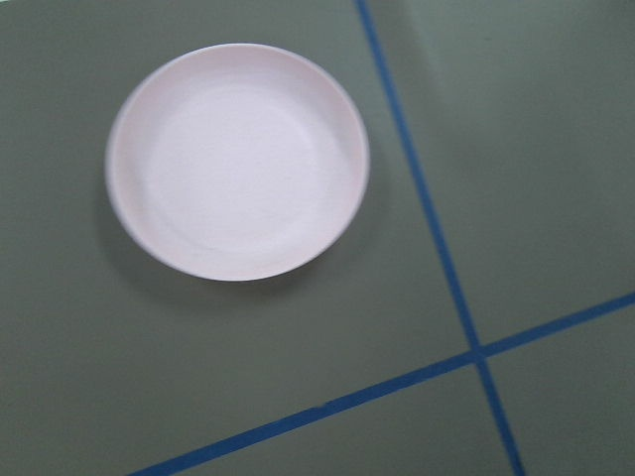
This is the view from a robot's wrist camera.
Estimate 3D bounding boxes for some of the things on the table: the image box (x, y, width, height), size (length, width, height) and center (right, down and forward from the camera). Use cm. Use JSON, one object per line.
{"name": "light pink plate", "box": [106, 44, 263, 237], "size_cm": [19.6, 19.2, 2.3], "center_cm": [-6.0, -6.3, 37.1]}

